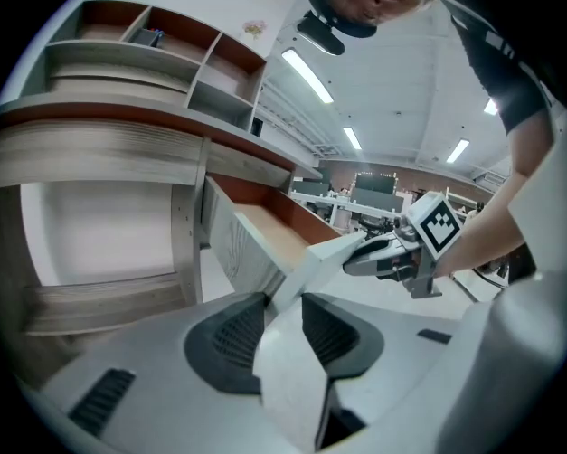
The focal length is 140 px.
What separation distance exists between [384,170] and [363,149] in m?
0.870

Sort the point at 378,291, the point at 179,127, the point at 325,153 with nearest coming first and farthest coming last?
the point at 179,127, the point at 378,291, the point at 325,153

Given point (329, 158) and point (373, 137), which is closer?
point (373, 137)

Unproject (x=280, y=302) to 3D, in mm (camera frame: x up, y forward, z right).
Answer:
(-62, 104, -2)

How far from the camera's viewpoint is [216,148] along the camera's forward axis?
0.184 meters

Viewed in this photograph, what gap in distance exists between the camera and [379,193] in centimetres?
147.0

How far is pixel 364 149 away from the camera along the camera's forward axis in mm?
3427

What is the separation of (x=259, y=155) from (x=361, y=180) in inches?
75.09

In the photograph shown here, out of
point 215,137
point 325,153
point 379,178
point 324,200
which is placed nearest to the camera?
point 215,137

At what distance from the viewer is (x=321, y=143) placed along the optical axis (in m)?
3.726

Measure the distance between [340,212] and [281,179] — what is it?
1.938m

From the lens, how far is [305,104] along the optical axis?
6.960 ft

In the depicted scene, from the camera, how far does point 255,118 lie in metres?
2.623

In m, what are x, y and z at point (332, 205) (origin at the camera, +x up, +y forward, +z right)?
(0.384, 2.367, 0.876)

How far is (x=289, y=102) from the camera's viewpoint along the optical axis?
2012mm

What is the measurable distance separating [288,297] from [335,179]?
4.802 metres

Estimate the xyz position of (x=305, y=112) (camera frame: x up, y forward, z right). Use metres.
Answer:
(2.373, 2.346, 0.451)

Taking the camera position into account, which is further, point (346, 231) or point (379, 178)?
point (346, 231)

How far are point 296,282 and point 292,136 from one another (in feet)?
13.969

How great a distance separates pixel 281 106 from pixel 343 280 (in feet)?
10.001

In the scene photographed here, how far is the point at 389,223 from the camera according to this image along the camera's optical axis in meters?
2.176

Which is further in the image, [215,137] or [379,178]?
[379,178]

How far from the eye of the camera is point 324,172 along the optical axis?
6.698 feet
